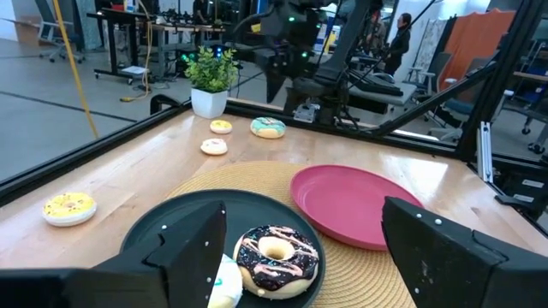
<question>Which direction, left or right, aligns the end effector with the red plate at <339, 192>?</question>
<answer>right</answer>
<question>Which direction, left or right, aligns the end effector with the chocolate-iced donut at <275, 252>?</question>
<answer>left</answer>
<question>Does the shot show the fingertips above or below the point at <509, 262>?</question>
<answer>Above.</answer>
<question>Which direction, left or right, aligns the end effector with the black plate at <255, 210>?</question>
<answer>left</answer>
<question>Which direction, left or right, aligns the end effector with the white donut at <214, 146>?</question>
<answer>left</answer>
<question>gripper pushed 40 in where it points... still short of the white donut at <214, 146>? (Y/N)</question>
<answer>N.</answer>
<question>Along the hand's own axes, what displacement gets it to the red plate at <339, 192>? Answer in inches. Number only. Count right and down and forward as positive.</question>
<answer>3.5, 5.9, 11.9</answer>
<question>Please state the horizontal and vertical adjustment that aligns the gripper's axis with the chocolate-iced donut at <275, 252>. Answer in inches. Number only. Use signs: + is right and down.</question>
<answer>-0.5, 4.9</answer>
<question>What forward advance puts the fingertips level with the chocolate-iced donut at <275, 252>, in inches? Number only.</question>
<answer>5.0</answer>
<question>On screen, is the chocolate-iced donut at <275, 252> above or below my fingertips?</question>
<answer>Below.</answer>
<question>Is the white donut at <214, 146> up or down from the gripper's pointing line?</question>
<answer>down</answer>
